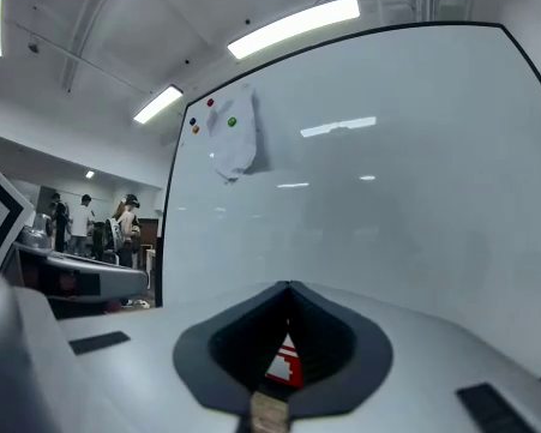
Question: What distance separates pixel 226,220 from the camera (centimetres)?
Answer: 47.5 centimetres

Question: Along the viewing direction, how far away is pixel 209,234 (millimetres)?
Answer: 504 millimetres

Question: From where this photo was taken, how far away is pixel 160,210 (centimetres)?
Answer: 400.2 centimetres

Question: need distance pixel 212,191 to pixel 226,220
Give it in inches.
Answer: 4.1 inches

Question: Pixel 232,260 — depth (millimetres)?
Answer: 450 millimetres

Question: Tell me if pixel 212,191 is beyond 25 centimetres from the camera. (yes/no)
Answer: yes

